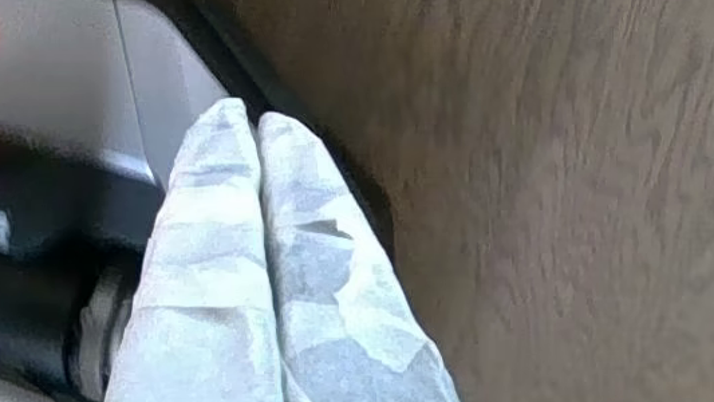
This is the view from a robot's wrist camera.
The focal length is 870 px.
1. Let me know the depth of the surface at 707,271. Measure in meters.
0.686 meters
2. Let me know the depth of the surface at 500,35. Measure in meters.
0.654 meters
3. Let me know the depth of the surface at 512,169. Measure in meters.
0.688 meters
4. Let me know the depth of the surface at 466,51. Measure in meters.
0.664 meters
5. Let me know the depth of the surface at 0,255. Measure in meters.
0.561 meters
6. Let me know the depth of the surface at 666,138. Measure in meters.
0.657 meters
